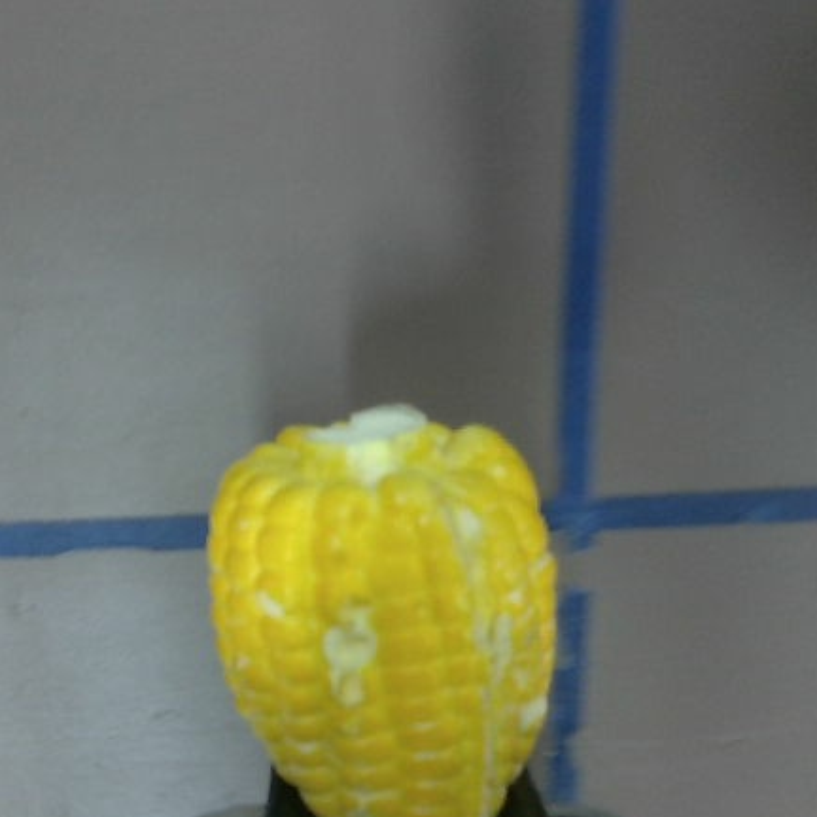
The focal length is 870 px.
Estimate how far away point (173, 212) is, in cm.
25.5
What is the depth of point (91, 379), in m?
0.264
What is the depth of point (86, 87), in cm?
24.7
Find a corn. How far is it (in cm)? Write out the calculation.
Location: (384, 566)
Opposite edges: (222, 656), (551, 656)
Apparent size = 551 − 222 = 329 px
Real size ≈ 5.3 cm
Depth = focal length × real size / apparent size = 870 × 5.3 / 329 = 14.0 cm
